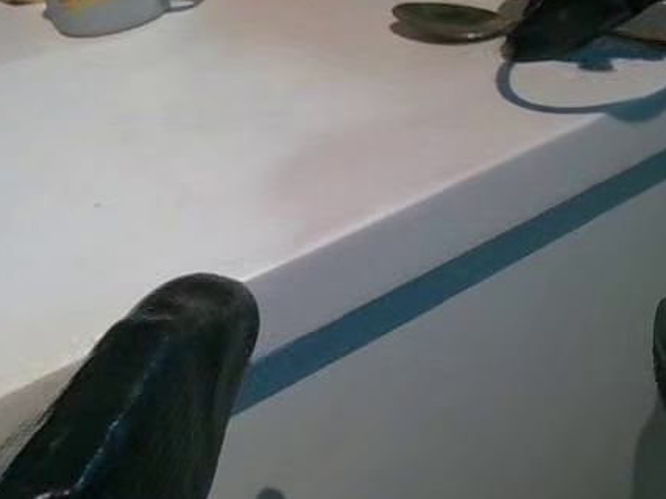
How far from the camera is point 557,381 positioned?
0.373 m

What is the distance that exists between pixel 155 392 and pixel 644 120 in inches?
10.04

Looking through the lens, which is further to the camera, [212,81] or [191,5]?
[191,5]

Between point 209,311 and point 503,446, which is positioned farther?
point 503,446

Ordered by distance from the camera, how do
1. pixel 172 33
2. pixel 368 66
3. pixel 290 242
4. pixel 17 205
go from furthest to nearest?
pixel 172 33, pixel 368 66, pixel 17 205, pixel 290 242

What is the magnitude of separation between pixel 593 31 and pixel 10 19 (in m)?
0.416

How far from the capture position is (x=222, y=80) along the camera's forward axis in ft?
1.115

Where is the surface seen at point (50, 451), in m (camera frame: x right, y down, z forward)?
(-0.027, 0.019, 0.064)

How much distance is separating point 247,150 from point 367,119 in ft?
0.175

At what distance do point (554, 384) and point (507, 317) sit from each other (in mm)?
90

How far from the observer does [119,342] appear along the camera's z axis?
0.255 ft

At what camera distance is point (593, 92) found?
0.266m

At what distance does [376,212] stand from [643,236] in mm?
192

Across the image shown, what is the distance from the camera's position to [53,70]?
390 millimetres

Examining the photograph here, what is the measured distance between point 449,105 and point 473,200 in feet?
0.198

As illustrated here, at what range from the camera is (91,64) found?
0.389 m

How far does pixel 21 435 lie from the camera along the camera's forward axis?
0.221 ft

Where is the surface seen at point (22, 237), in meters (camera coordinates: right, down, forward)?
(-0.115, -0.004, 0.250)

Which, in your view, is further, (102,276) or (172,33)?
(172,33)

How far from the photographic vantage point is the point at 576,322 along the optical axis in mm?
349

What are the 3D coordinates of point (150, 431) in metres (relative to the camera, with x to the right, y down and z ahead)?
(-0.019, 0.019, 0.069)

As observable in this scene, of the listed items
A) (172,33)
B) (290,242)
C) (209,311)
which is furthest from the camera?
(172,33)

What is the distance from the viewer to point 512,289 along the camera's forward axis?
0.987 feet
